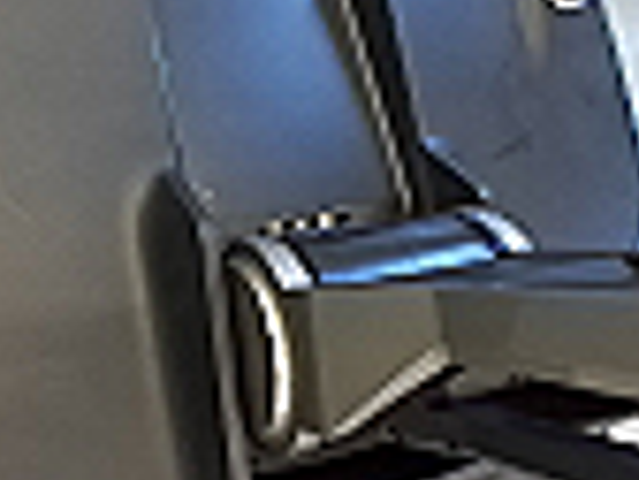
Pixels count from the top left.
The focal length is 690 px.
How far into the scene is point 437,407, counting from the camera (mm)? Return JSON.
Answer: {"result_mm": 334}
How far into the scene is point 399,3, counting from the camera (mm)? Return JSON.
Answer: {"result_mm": 545}
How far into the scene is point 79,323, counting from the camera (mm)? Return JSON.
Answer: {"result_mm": 385}
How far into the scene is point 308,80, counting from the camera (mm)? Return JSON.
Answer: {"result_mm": 533}
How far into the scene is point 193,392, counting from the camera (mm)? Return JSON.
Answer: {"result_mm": 401}
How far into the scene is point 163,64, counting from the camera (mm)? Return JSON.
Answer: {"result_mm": 475}
